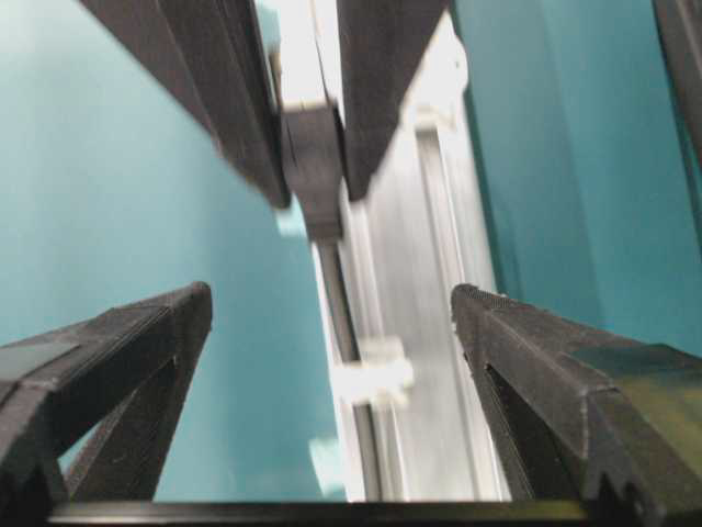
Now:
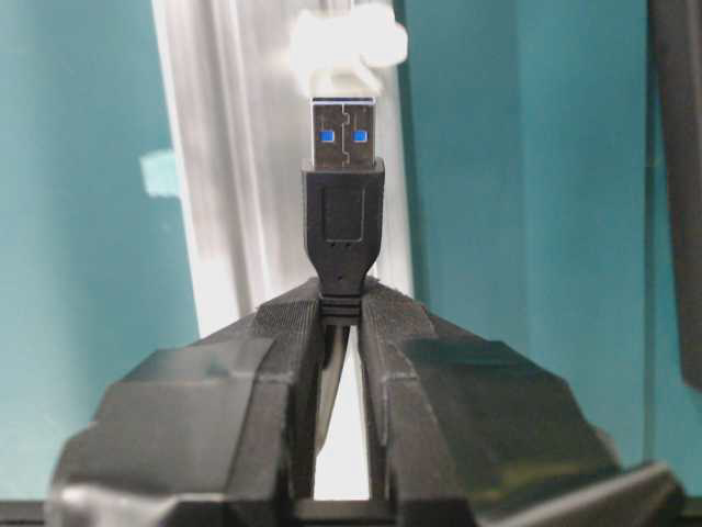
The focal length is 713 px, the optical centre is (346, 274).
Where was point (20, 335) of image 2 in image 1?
hidden
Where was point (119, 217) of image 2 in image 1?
[266, 260]
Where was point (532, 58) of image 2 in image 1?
[579, 130]
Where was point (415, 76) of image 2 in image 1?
[487, 147]
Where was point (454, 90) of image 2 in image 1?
[519, 156]
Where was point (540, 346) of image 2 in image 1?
hidden
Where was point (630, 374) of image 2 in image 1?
out of view
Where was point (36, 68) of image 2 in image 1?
[214, 157]
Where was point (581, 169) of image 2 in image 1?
[637, 211]
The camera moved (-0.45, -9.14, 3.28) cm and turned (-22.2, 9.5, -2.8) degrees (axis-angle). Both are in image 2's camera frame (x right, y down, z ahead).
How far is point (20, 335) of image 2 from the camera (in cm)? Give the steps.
In image 1: hidden, so can't triangulate
Depth ≈ 21.0 cm
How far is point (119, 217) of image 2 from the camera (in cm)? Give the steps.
In image 1: (266, 260)
Lens distortion: small
With the camera's turn undone = (266, 260) rotated by (22.2, -9.5, 2.8) degrees = (136, -48)
Disparity in y = -48 - 217 = -265 px
Pixels from centre = -48 - 274 = -322 px
Depth = (focal length × move down - pixels from centre × move ahead) / disparity = (713 × (-9.14) - (-322) × 3.28) / (-265) = (-6516.82 - (-1056.16)) / (-265) = -5460.66 / (-265) = 20.6 cm
